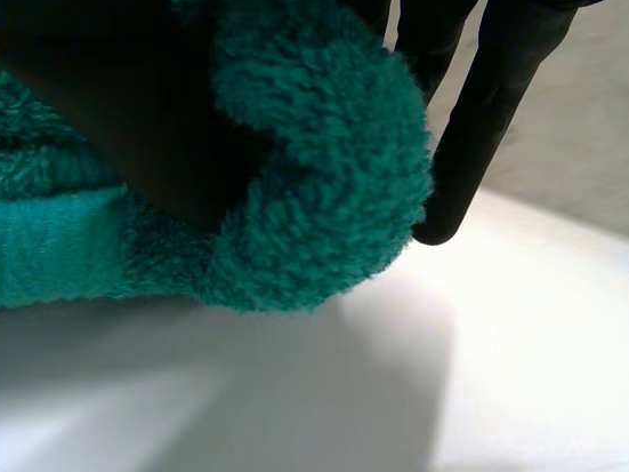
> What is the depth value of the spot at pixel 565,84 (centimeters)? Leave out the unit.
53.8
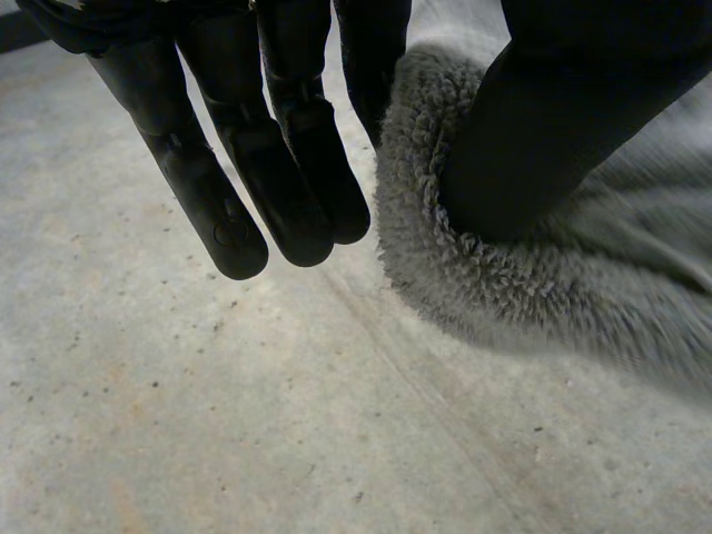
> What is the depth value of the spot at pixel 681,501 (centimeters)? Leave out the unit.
45.6
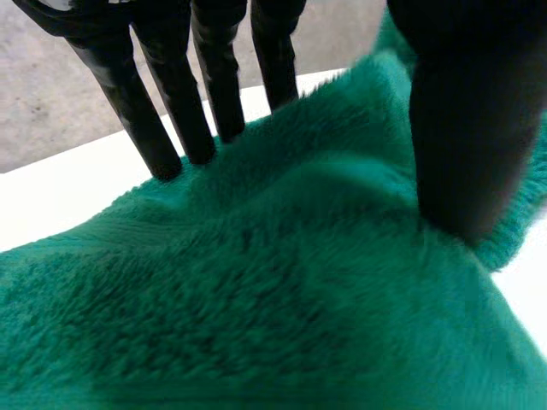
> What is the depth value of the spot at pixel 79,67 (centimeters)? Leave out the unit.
58.8
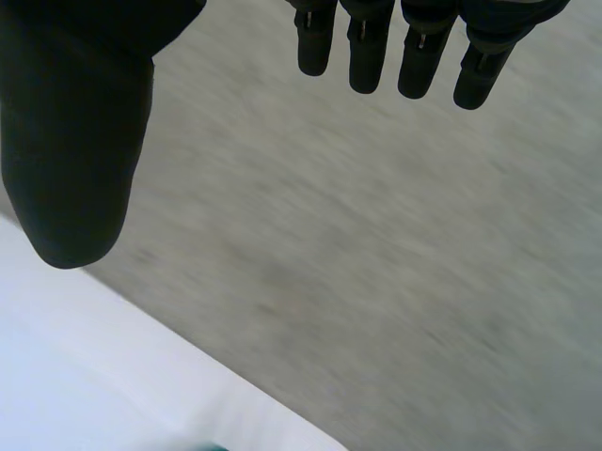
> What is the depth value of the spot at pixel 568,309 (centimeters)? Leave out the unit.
52.0
